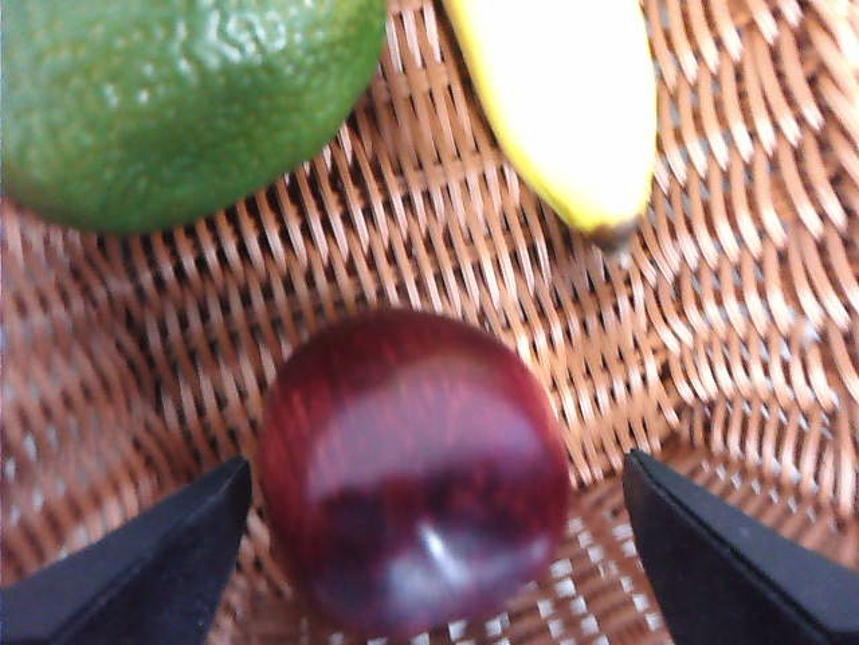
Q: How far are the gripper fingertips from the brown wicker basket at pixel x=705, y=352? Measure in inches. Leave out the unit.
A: 3.2
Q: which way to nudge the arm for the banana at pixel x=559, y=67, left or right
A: right
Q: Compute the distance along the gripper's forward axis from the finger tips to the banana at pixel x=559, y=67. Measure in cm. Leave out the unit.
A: 2.6
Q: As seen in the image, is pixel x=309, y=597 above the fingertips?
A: no
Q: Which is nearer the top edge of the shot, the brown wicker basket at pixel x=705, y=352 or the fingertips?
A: the brown wicker basket at pixel x=705, y=352
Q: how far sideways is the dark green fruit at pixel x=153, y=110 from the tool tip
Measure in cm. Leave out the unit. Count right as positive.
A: -4.9
